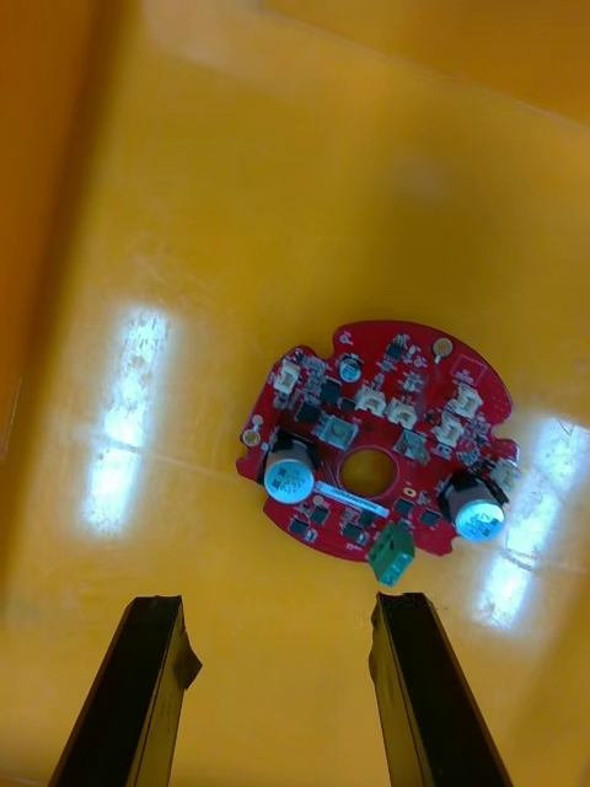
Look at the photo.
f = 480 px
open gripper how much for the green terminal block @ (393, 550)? Measured across, the green terminal block @ (393, 550) comes to 1.5 cm.
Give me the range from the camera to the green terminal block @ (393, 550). From where the picture was taken, the green terminal block @ (393, 550) is about 16.5 cm away.
